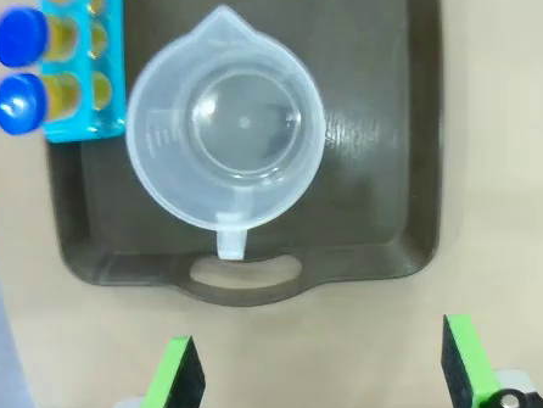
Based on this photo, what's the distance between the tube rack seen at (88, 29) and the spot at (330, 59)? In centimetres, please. Best guess: 16.7 centimetres.
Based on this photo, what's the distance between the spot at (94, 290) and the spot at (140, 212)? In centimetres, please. Best guess: 8.7 centimetres.
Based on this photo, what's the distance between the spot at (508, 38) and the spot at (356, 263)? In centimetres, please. Best guess: 21.6 centimetres.
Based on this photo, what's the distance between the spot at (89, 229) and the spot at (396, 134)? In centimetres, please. Best guess: 25.0 centimetres.
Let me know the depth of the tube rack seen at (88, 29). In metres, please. Looks like 0.251 metres.
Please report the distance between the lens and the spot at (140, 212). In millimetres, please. That's 335 millimetres.
